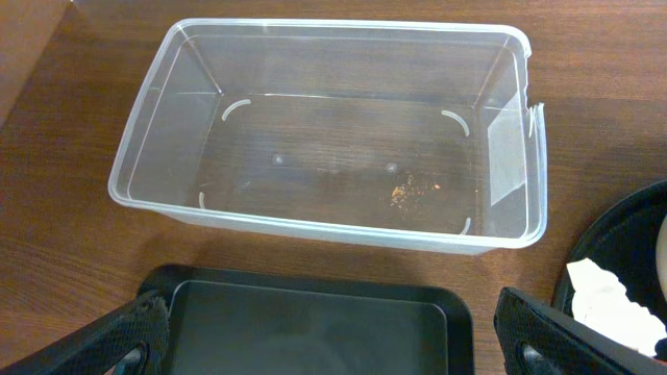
The point at (x=632, y=146) sits 330 mm from the camera.
Taking depth into account, the point at (x=598, y=270) and the point at (x=479, y=316) are 100 mm apart.
The distance between the lens and the point at (x=311, y=298) is 304 mm.
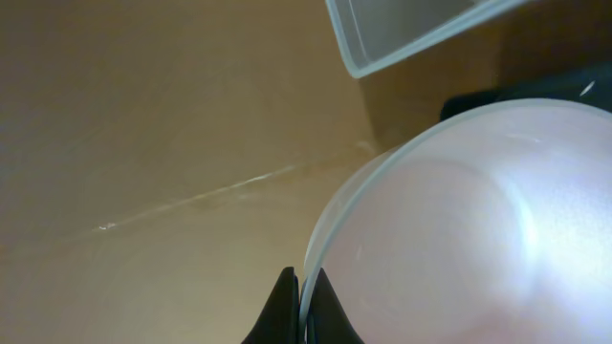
The point at (x=381, y=149) sits 527 mm from the camera.
Taking depth into account, the point at (x=294, y=256) and the point at (x=501, y=72) are 400 mm apart.
The distance between the lens and the point at (x=501, y=324) is 121 mm.
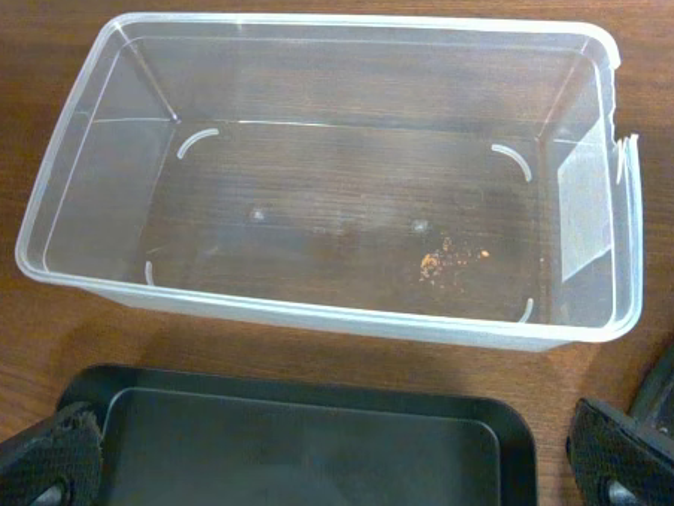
The point at (x=15, y=415) sits 321 mm from the camera.
Taking depth into account, the point at (x=594, y=215) and the point at (x=616, y=502) are 214 mm apart.
The distance between the lens and the point at (x=345, y=294) is 331 mm.
